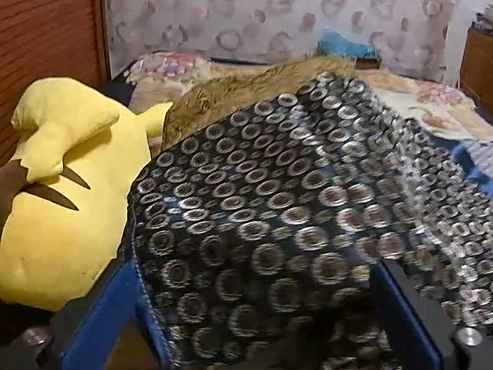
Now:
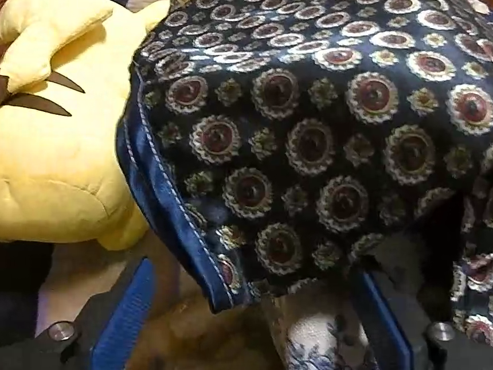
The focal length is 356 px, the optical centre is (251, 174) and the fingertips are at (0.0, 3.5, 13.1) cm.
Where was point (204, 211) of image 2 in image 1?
[165, 315]
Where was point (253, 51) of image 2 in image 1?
[209, 211]
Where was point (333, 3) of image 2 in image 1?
[274, 169]
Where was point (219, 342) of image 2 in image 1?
out of view
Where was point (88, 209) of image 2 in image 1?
[85, 289]
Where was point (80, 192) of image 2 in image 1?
[80, 275]
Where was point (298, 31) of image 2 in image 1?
[243, 195]
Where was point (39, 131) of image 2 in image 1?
[51, 220]
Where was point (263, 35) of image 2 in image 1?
[220, 194]
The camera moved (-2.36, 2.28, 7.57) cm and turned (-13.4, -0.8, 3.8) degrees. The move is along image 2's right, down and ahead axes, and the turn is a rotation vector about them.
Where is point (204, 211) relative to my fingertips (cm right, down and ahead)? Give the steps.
Match in image 1: (165, 315)
Lens distortion: too large to triangulate
Depth: about 10.7 cm
Right of the camera = (x - centre x) * depth / focal length = (204 - 251) * 10.7 / 356 = -1.4 cm
Down from the camera = (y - centre y) * depth / focal length = (211 - 174) * 10.7 / 356 = 1.1 cm
Offset = (right, down, depth) - fingertips = (-1.4, 1.1, 10.7) - (0.0, 3.5, 13.1) = (-1.4, -2.4, -2.4) cm
Between the fingers? no
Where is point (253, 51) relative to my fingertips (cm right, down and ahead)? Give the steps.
Match in image 1: (209, 211)
Lens distortion: small
With the camera's turn undone = (209, 211) rotated by (13.4, 0.8, -3.8) degrees = (214, 130)
Parallax in y = 130 - 51 = 79 px
Pixels from centre = 130 - 174 = -44 px
Depth = (focal length * move down - pixels from centre * move ahead) / parallax = (356 * 2.28 - (-44) * 7.57) / 79 = (811.68 - (-333.08)) / 79 = 1144.76 / 79 = 14.5 cm
Right of the camera: about 0.1 cm
Down from the camera: about -5.2 cm
Offset = (right, down, depth) - fingertips = (0.1, -5.2, 14.5) - (0.0, 3.5, 13.1) = (0.1, -8.7, 1.4) cm
Between the fingers? no
